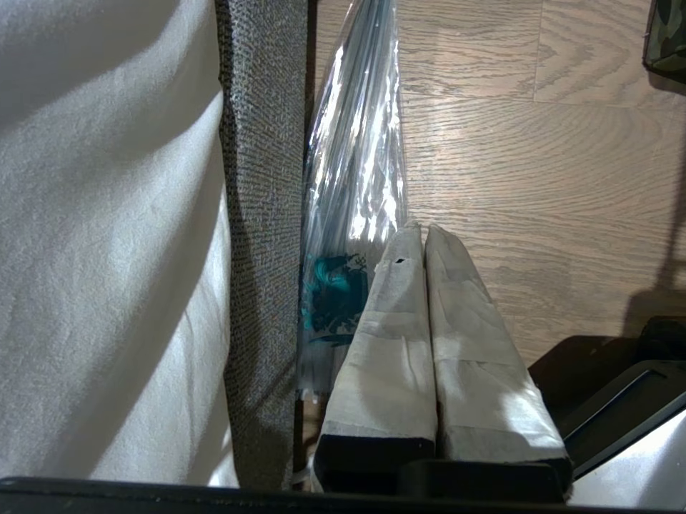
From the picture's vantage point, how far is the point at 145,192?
0.608ft

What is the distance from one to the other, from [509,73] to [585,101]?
0.316ft

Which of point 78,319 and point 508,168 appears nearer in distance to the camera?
point 78,319

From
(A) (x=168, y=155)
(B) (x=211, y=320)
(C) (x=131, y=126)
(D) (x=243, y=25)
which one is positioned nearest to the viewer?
(C) (x=131, y=126)

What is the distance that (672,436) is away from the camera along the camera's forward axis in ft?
1.10

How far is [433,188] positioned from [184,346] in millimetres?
413

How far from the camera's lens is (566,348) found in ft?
1.87

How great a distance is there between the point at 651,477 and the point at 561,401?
0.24 meters

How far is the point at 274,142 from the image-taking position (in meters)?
0.34

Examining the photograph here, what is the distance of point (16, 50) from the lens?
122 mm

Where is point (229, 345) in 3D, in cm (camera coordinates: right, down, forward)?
(-6.1, 4.8, 25.5)

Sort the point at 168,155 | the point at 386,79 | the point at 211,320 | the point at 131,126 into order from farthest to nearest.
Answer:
the point at 386,79
the point at 211,320
the point at 168,155
the point at 131,126

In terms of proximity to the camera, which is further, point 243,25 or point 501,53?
point 501,53

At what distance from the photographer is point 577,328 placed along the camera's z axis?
0.56 m

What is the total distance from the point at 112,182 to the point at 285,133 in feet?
0.73

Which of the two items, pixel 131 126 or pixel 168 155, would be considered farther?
pixel 168 155

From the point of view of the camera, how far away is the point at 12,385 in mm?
135

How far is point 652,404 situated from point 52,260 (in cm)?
41.1

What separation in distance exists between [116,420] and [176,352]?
3.9 cm

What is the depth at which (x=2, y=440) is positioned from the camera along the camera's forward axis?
133 mm

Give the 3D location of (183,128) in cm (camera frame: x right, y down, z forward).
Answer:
(-7.0, -5.7, 21.1)

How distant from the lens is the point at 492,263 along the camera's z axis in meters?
0.57

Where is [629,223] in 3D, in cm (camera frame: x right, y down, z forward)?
(35.2, -4.2, 54.3)
